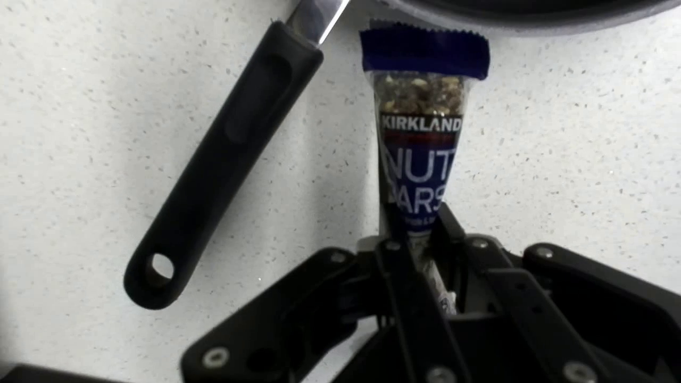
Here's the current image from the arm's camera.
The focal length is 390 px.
10 cm — is the spot at pixel x=119, y=221 closer than that to the camera?
[A] Yes [B] No
B

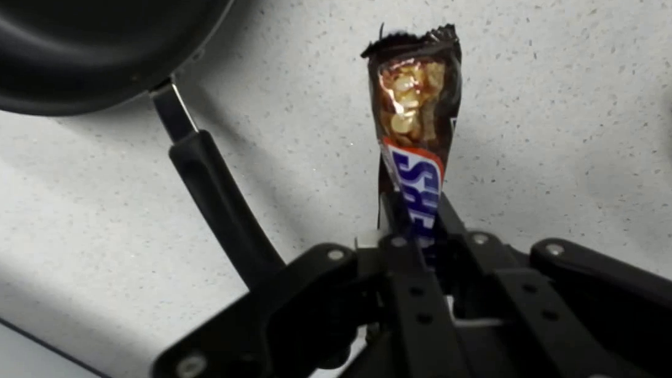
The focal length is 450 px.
13 cm — is the spot at pixel x=515, y=219 closer than that to the camera?
[A] Yes [B] No
B

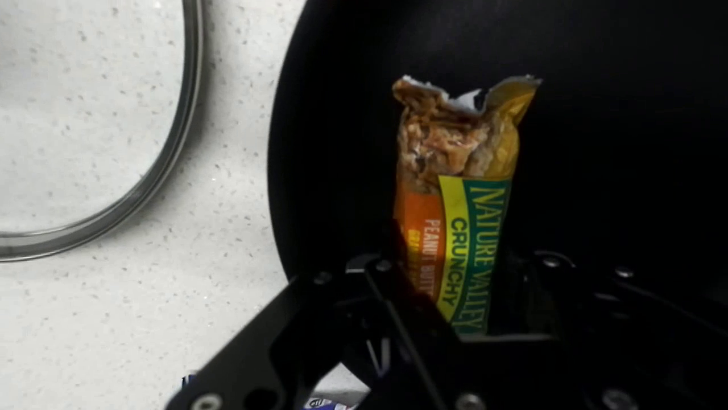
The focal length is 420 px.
13 cm — is the spot at pixel x=132, y=393 closer than that to the camera?
[A] Yes [B] No
B

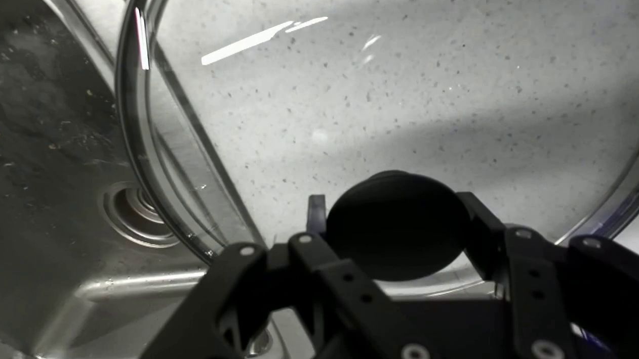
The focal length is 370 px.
80 cm — is the spot at pixel x=36, y=124 closer than that to the camera?
[A] Yes [B] No
A

